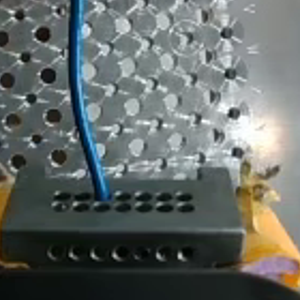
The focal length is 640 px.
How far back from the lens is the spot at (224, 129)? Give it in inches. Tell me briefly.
From the viewpoint of this photo, the spot at (224, 129) is 12.8 inches away.
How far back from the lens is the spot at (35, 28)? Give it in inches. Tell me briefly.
From the viewpoint of this photo, the spot at (35, 28) is 12.0 inches away.
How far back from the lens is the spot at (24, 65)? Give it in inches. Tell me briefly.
From the viewpoint of this photo, the spot at (24, 65) is 12.0 inches away.
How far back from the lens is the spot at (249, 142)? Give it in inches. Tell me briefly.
From the viewpoint of this photo, the spot at (249, 142) is 12.9 inches away.
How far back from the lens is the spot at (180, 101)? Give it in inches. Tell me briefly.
From the viewpoint of this photo, the spot at (180, 101) is 12.6 inches away.
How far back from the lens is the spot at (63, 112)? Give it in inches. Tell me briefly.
From the viewpoint of this photo, the spot at (63, 112) is 12.2 inches away.
